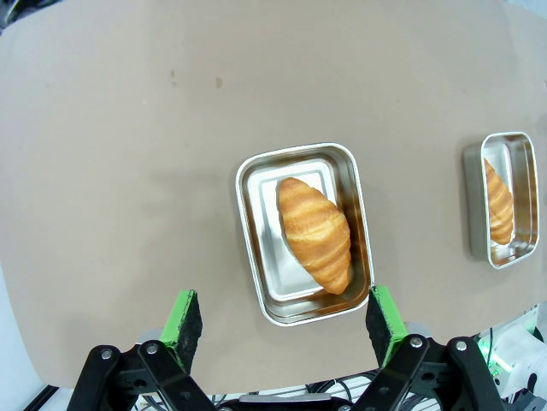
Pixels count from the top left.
What is the depth value of the surface at (260, 338)? I need it in inches. Leave out the unit.
14.8
Need depth of the surface at (494, 176) from the camera. I need it in inches. Leave out the unit.
13.8
In this picture, how far from the camera is the surface at (77, 37)? I need it in inches. Leave out the unit.
12.7
What is the true 3D distance from the surface at (85, 226) to the surface at (252, 207)? I need it in inches. Leave out the unit.
8.5
Now find how far the surface at (260, 338) is from the surface at (77, 37). I need it in inches. Leave out the unit.
19.0
Estimate the camera's range to the surface at (85, 226). I need it in inches. Leave out the unit.
13.6
Where along the depth axis is the surface at (252, 207), counting from the camera? I need it in inches. Leave out the unit.
14.2
Need depth of the surface at (412, 114) from the camera. I need it in inches. Leave out the unit.
14.6
